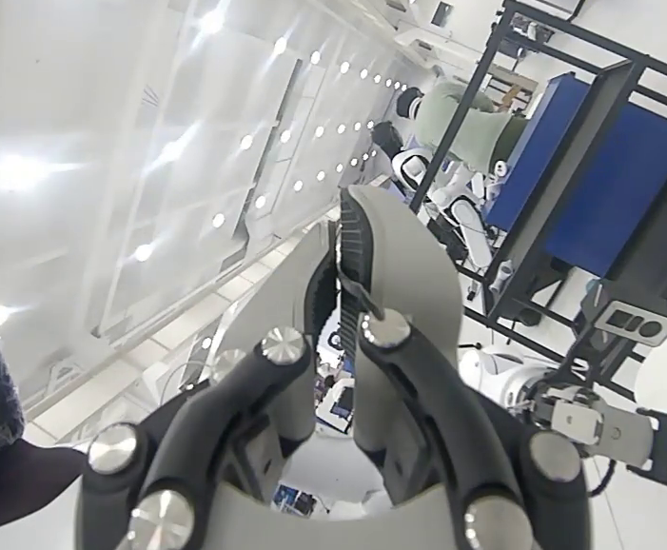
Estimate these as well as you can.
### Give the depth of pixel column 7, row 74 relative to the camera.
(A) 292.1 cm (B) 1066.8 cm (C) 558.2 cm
A

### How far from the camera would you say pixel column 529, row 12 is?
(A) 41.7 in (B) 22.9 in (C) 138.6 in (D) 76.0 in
A

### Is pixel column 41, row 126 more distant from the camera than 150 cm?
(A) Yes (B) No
A

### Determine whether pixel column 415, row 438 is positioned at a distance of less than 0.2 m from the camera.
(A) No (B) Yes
B

